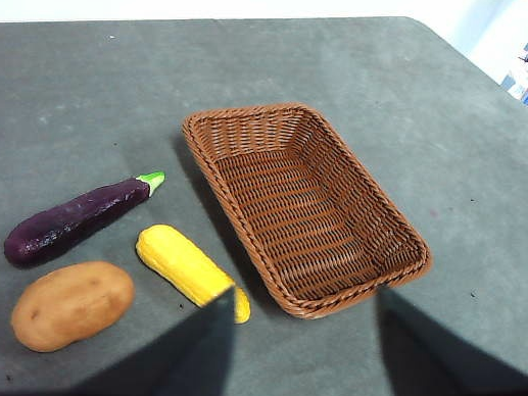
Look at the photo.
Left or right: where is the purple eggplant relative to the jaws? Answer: left
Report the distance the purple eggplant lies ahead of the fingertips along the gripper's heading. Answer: 29.4 cm
